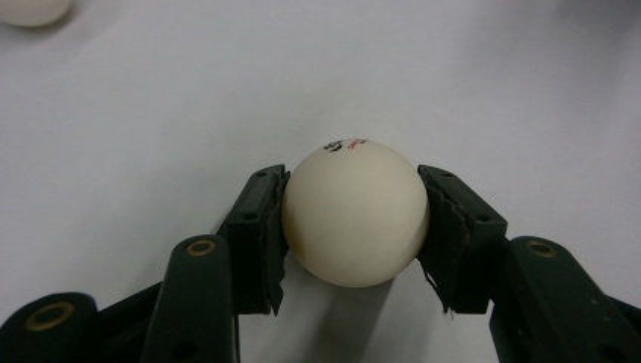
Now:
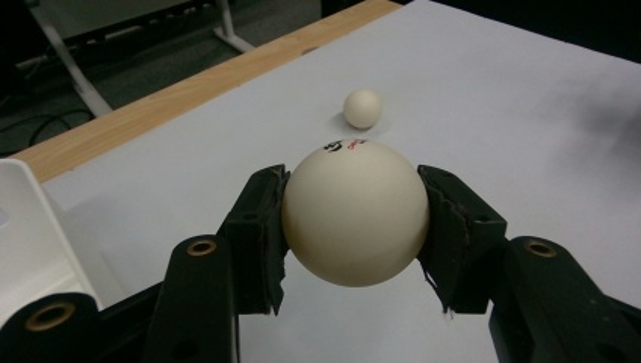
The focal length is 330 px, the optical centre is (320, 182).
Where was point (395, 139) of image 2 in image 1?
[127, 46]
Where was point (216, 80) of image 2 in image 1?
out of view
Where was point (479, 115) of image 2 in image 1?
out of view
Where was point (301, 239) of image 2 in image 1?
on the gripper
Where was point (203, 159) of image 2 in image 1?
out of view
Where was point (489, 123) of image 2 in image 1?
out of view
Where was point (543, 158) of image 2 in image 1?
[440, 42]
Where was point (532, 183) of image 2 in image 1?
[423, 105]
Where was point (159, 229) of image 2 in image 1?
out of view
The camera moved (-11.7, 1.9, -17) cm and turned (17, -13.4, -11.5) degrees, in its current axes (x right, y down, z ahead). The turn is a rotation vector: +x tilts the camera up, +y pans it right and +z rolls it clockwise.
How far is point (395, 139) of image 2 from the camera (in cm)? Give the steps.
Match in image 1: (127, 46)
Lens distortion: small
Without the rotation = (127, 46) rotated by (-17, 13.4, 11.5) degrees = (246, 135)
Disparity in x = 246 − 395 = -149 px
Pixels from centre = 246 − 320 = -74 px
Depth = (focal length × move right − pixels from centre × move ahead) ÷ disparity = (330 × (-11.7) − (-74) × (-17)) ÷ (-149) = (-3861 − 1258) ÷ (-149) = -5119 ÷ (-149) = 34.4 cm
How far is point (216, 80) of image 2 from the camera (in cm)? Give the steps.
Match in image 1: out of view, so can't triangulate
Depth by eye ≈ 45.6 cm
